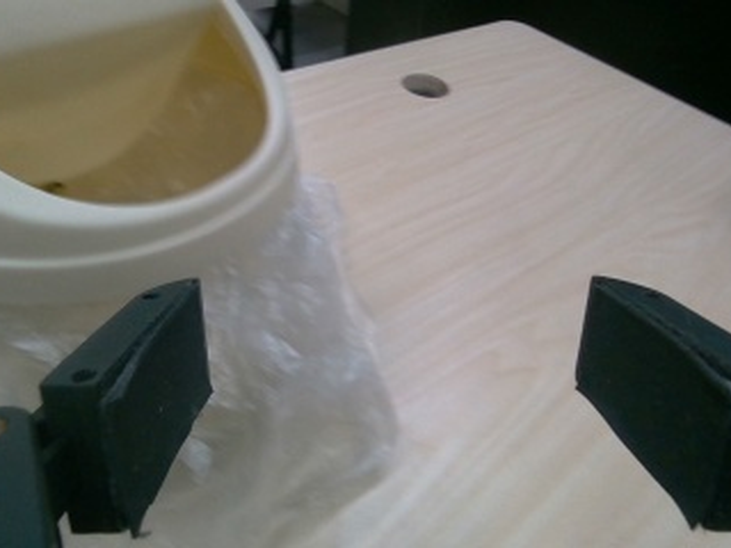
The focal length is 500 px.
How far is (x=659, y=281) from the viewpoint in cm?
35.7

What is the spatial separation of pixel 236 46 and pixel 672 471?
0.172 meters

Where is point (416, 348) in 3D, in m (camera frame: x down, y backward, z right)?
(0.043, -0.287, 0.029)

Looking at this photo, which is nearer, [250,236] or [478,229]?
[250,236]

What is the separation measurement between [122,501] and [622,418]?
78mm

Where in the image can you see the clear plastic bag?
(304, 377)

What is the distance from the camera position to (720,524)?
6.7 cm

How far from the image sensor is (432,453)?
247mm

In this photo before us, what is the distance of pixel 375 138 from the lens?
0.426m

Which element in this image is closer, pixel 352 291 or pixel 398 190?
pixel 352 291

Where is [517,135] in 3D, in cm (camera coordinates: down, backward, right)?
(-12.7, -46.2, 13.9)

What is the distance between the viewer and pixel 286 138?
0.165 metres

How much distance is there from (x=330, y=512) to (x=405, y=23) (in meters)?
1.568

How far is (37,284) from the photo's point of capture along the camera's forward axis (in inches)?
4.88

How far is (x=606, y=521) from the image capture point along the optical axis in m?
0.238

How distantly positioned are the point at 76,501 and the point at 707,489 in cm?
8.5

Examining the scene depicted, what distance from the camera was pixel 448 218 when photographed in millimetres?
368
